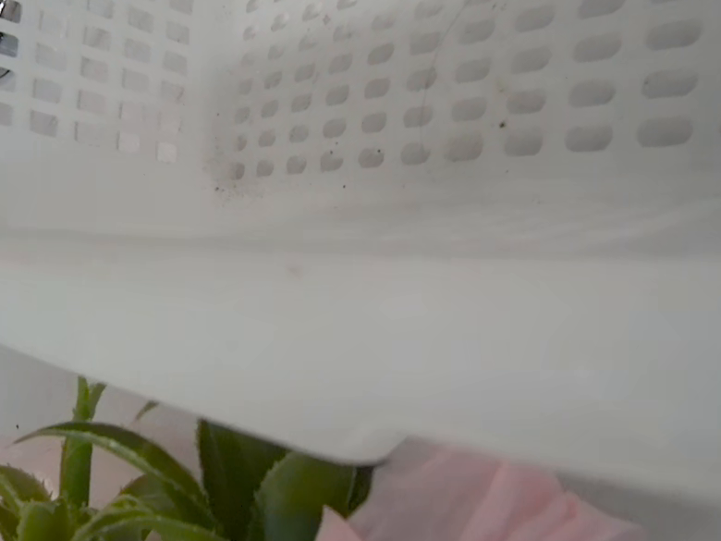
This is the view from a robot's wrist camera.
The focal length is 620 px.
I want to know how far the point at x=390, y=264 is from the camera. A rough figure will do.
7 cm
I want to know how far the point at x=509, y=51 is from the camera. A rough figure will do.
16 cm
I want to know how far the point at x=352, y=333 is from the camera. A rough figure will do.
7 cm
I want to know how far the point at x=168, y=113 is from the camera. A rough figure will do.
23 cm
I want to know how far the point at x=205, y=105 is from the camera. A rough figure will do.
24 cm
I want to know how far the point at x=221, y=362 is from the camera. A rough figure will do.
8 cm
